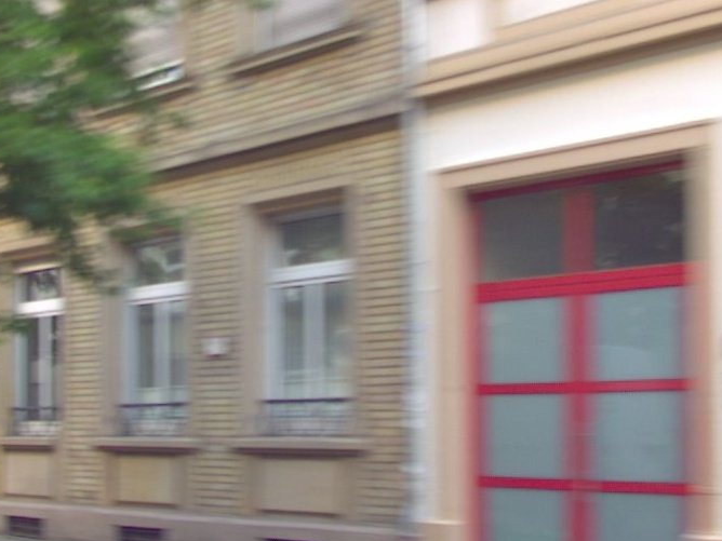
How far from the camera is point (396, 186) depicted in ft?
31.4

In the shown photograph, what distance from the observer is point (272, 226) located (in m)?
10.6

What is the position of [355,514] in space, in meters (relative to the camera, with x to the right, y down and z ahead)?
(-0.05, 2.10, 9.40)

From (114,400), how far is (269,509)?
2559 millimetres

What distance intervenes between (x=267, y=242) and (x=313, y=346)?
109 centimetres

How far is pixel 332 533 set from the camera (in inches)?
373

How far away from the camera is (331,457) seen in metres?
9.53

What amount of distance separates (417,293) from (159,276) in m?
4.01

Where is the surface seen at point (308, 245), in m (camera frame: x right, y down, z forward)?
(-0.54, -0.24, 10.87)

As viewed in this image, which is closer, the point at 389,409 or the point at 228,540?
the point at 389,409

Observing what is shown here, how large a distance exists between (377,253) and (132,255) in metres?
3.59

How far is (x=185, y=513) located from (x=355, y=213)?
3.48 meters

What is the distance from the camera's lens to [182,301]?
11.3 m

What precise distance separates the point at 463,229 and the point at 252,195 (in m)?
2.34

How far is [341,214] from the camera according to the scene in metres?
10.1

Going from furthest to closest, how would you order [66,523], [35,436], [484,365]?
1. [35,436]
2. [66,523]
3. [484,365]

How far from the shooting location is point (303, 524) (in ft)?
32.0

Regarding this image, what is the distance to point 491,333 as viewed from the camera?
909cm

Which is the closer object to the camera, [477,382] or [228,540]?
[477,382]

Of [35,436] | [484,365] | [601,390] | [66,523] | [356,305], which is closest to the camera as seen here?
[601,390]

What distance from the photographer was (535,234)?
10.5m

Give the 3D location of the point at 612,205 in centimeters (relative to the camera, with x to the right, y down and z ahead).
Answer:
(263, -64, 1189)

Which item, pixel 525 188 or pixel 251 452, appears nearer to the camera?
pixel 525 188
